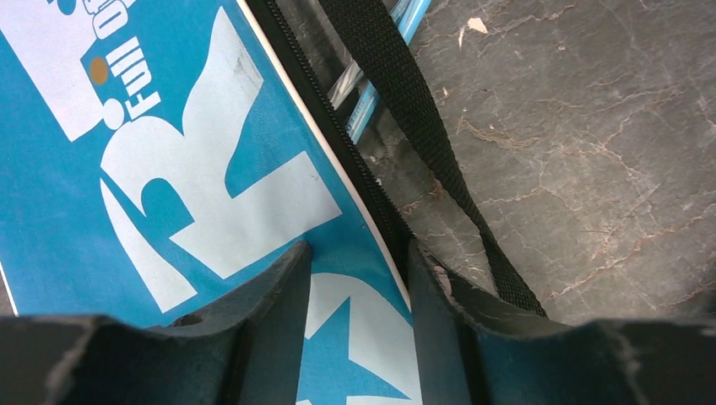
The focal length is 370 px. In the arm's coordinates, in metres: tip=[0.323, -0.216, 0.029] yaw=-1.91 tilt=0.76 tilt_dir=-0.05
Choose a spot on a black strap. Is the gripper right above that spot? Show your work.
Black strap: pixel (361, 33)
Going straight down, the gripper lands at: (359, 249)
Error right in the image ≈ 0.001 m
Error up in the image ≈ 0.083 m
Image right, in the arm's axes = (cos(yaw), sin(yaw)) = (cos(-1.91), sin(-1.91)) = (-0.333, -0.943)
Image up, in the arm's axes = (-sin(yaw), cos(yaw)) = (0.943, -0.333)
Move = error right × image right + error up × image up = 0.001 × (-0.333, -0.943) + 0.083 × (0.943, -0.333) = (0.078, -0.029) m
Target = tip + move = (0.323, -0.216) + (0.078, -0.029) = (0.401, -0.245) m
Distance to move = √(0.078² + (-0.029)²) = 0.083 m
Lined up (within 0.02 m)? 0.083 ≥ 0.02, so no
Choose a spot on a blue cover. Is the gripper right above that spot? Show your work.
Blue cover: pixel (172, 173)
Going straight down, the gripper lands at: (359, 249)
Error right in the image ≈ -0.083 m
Error up in the image ≈ 0.031 m
Image right, in the arm's axes = (cos(yaw), sin(yaw)) = (cos(-1.91), sin(-1.91)) = (-0.333, -0.943)
Image up, in the arm's axes = (-sin(yaw), cos(yaw)) = (0.943, -0.333)
Move = error right × image right + error up × image up = -0.083 × (-0.333, -0.943) + 0.031 × (0.943, -0.333) = (0.057, 0.068) m
Target = tip + move = (0.323, -0.216) + (0.057, 0.068) = (0.380, -0.148) m
Distance to move = √(0.057² + 0.068²) = 0.089 m
Lined up (within 0.02 m)? 0.089 ≥ 0.02, so no
